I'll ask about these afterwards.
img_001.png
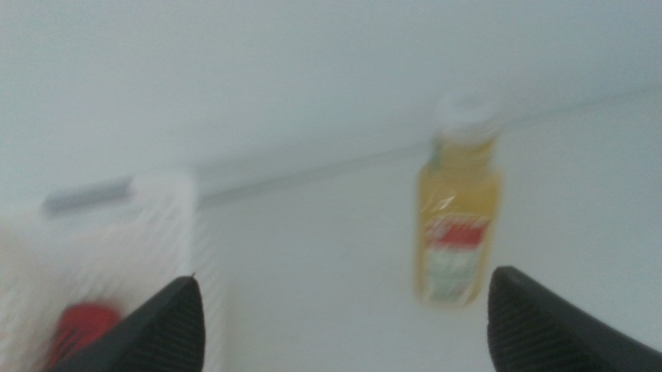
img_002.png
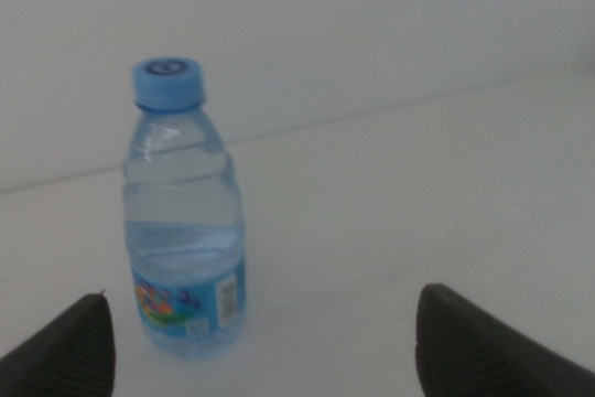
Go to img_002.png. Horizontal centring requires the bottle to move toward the right.
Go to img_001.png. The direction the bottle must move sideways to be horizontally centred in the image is left.
